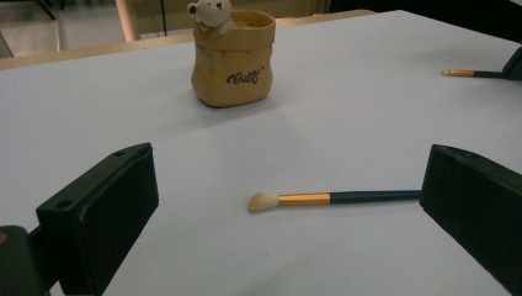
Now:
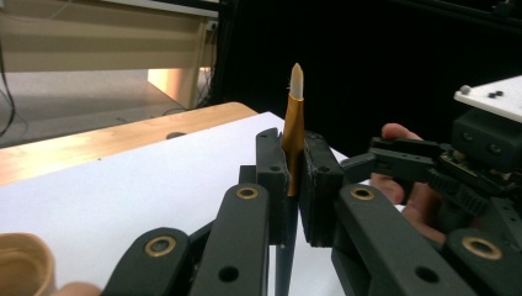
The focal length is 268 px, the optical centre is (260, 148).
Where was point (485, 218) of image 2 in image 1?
out of view
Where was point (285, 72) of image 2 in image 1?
out of view
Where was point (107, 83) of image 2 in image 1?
hidden
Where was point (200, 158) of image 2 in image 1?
[338, 33]
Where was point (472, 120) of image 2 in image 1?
out of view
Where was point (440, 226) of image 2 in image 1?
out of view
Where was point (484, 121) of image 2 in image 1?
out of view
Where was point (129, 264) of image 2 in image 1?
on the gripper
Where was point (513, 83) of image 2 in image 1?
out of view
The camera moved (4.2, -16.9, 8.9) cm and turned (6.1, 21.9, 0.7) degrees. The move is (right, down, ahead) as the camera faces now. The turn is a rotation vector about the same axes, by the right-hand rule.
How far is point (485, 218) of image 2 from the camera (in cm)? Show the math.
Match in image 1: out of view, so can't triangulate
Depth by eye ≈ 17.8 cm
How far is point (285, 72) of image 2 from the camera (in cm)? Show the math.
Match in image 1: out of view, so can't triangulate
Depth by eye ≈ 132.5 cm
